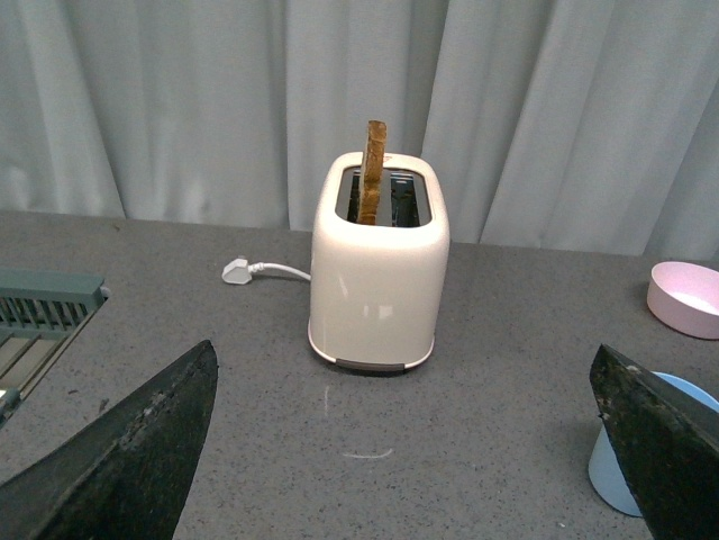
point <226, 248> depth (from camera): 66.5 cm
dist point <480, 471> to point <164, 271>: 46.2 cm
more distant: point <81, 28> or point <480, 471>: point <81, 28>
point <436, 80> → point <667, 96> length: 30.1 cm
distance from camera to point <701, 320>: 53.3 cm
true distance point <81, 28> to point <226, 248>: 33.8 cm
point <667, 96> depth (from camera): 57.5 cm
point <436, 80> observed depth: 57.8 cm
